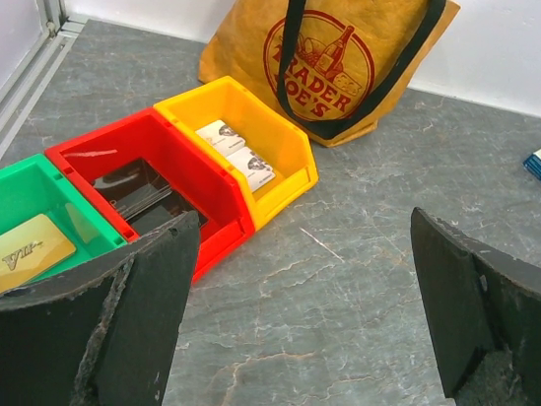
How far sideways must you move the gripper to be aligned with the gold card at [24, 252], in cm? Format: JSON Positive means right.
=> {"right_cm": -26.5}
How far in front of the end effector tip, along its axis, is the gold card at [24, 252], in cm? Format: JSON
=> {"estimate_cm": 9.3}
